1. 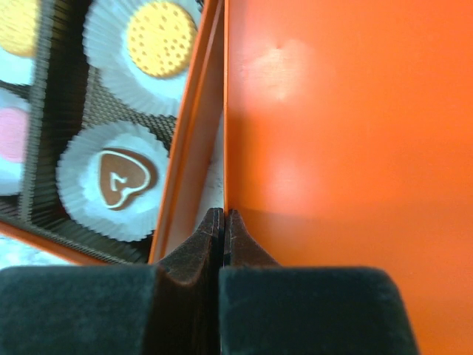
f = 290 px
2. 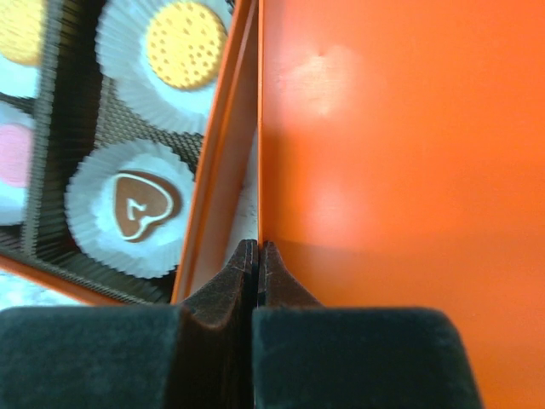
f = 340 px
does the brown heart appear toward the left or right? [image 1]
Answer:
Left
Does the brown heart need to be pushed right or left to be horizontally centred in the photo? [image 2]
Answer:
Right
